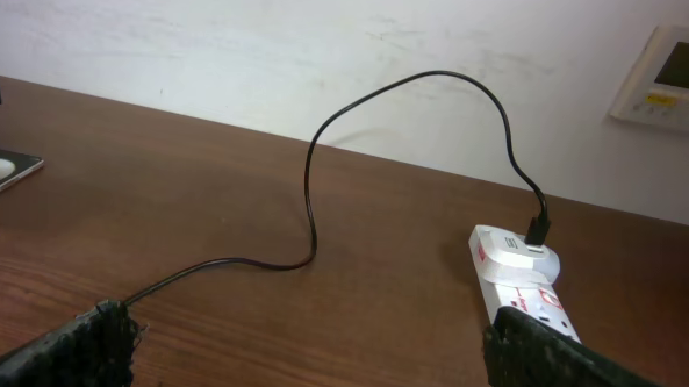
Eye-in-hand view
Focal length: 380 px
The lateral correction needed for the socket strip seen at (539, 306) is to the right.
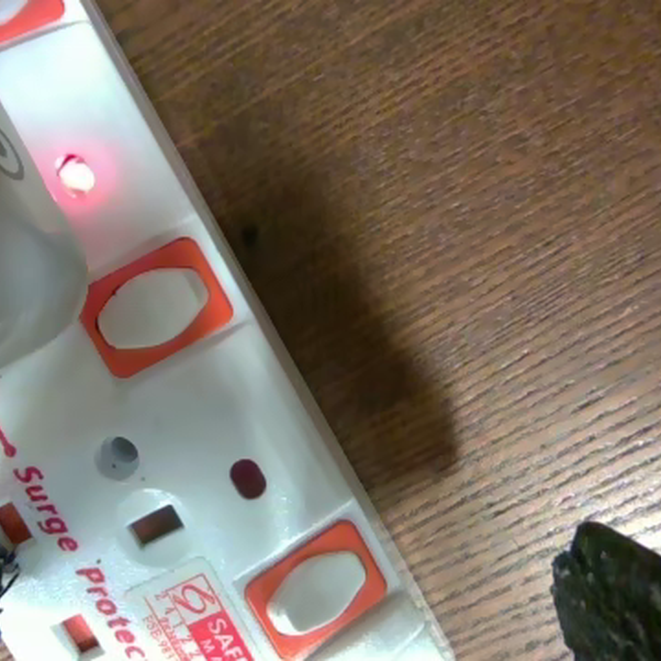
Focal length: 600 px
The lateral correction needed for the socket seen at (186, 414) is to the left.
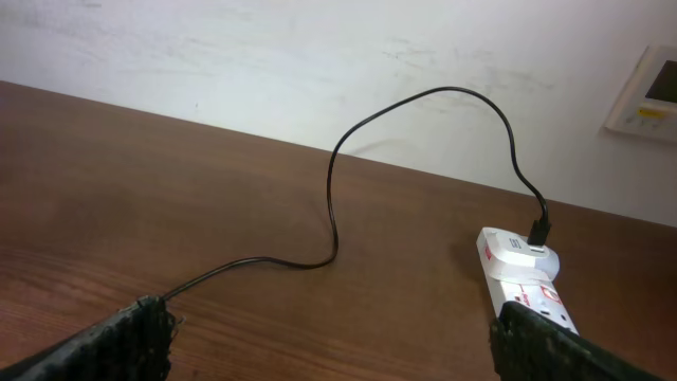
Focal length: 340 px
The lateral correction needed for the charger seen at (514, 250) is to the right.
